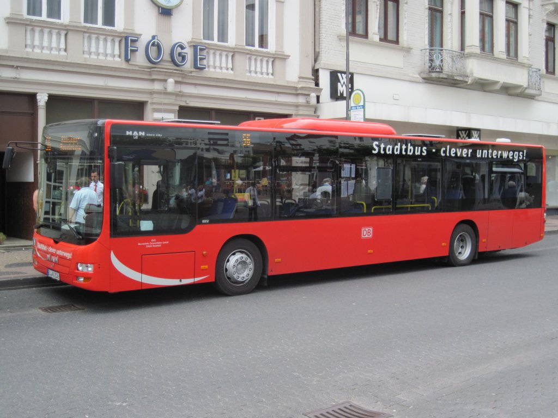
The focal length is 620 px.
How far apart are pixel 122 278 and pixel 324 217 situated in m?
3.89

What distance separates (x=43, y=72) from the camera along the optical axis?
14094mm

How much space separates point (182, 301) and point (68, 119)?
23.5 feet

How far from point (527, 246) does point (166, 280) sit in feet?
40.9

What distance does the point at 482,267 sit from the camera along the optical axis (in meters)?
13.6

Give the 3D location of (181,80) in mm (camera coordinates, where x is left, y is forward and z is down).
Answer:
(2506, 15977, -3320)

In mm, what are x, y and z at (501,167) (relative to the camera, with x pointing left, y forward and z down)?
(-5136, 14344, -964)

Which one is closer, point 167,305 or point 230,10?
point 167,305

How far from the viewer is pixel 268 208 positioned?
10.4 meters

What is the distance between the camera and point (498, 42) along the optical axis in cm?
2455

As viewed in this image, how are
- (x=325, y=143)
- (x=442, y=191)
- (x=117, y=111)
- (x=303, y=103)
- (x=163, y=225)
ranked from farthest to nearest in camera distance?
(x=303, y=103), (x=117, y=111), (x=442, y=191), (x=325, y=143), (x=163, y=225)

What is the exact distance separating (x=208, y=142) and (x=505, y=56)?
19.1 metres

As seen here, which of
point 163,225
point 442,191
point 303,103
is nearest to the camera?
point 163,225

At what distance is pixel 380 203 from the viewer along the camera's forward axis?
39.2 feet

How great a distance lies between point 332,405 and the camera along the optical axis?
5.16m

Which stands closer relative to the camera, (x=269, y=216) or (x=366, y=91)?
(x=269, y=216)

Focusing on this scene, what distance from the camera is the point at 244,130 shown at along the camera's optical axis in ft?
33.1

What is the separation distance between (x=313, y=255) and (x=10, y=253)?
684 cm

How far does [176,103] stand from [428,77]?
33.3ft

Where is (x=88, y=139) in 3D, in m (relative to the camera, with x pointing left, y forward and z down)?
(2.70, 8.77, -0.98)

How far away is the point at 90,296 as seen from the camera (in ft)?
32.6

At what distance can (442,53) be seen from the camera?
22.4 meters
